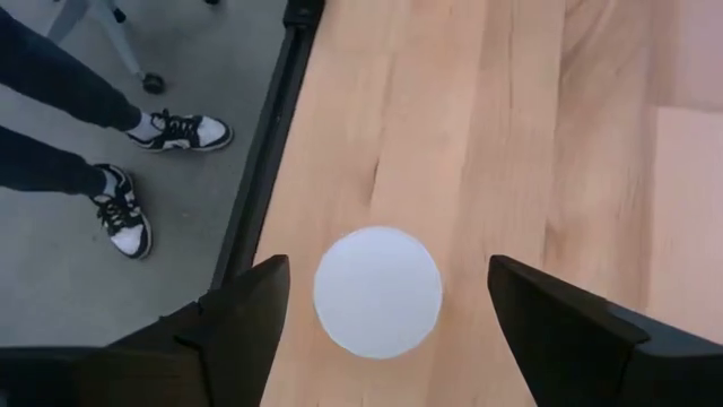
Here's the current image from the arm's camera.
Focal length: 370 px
Question: If the camera faces along -z, as in OpenGL, which would have the larger z coordinate, the white cap at pixel column 376, row 291 or the black frame rail at pixel column 254, row 193?
Answer: The white cap.

Question: If a gradient fades the image to black at its top edge, which of the black frame rail at pixel column 254, row 193 or the white cap at pixel column 376, row 291 would be dimmed more?
Answer: The black frame rail.

Question: If a cloth were dragged sideways across the view toward the left, which would be the final one it met, the white cap at pixel column 376, row 291 or the black frame rail at pixel column 254, row 193?
Answer: The black frame rail.

Question: Would it be a mistake to describe the black frame rail at pixel column 254, row 193 as being to the right of the white cap at pixel column 376, row 291 in this photo?
Answer: Yes.

Question: Raising the minimum range of a depth filter until one of the black frame rail at pixel column 254, row 193 or the white cap at pixel column 376, row 291 is dropped, which goes first?
Answer: The white cap.

